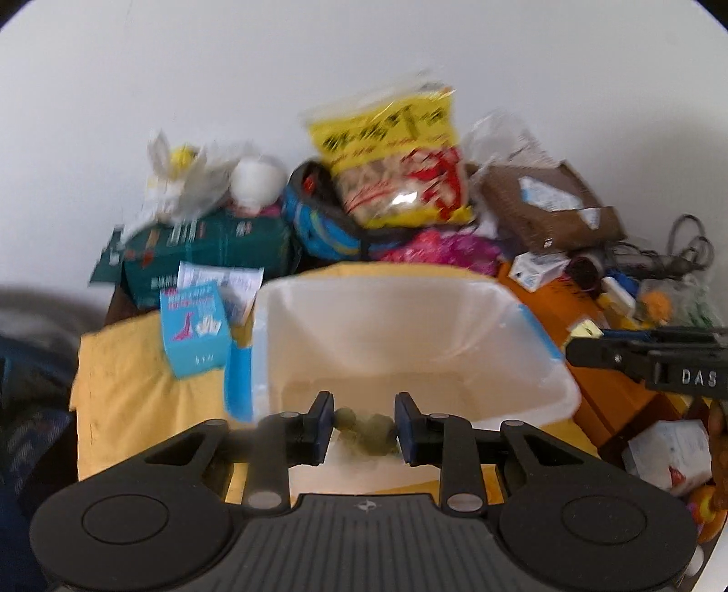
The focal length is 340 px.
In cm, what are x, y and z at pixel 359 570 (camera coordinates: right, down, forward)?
(-0.1, 4.0, 4.4)

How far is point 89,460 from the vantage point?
0.236 metres

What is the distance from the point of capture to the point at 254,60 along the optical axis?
1.313 ft

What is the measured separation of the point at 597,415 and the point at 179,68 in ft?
2.605

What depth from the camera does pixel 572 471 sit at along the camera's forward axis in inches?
2.48

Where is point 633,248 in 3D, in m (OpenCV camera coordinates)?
(0.494, -0.137, 0.464)

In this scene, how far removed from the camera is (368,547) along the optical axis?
0.049 m

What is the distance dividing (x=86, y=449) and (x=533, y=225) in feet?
2.032

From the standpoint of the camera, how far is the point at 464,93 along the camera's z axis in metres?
0.511

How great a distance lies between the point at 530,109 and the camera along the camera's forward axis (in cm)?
55.5

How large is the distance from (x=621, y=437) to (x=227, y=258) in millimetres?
605

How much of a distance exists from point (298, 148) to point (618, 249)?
605 millimetres

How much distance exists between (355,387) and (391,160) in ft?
1.144

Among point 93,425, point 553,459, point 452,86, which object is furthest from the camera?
point 452,86

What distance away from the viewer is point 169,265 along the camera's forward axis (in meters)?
0.415

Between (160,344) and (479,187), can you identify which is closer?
(160,344)

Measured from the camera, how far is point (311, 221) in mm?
482

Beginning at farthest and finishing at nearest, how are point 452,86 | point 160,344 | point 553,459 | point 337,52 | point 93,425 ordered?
point 452,86
point 337,52
point 160,344
point 93,425
point 553,459

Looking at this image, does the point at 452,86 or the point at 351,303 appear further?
the point at 452,86

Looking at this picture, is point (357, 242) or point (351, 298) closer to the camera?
point (351, 298)

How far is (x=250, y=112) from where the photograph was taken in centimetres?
46.7

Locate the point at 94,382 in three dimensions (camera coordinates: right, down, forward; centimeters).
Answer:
(-30.5, 6.8, 29.3)

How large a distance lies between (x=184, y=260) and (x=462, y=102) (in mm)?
553
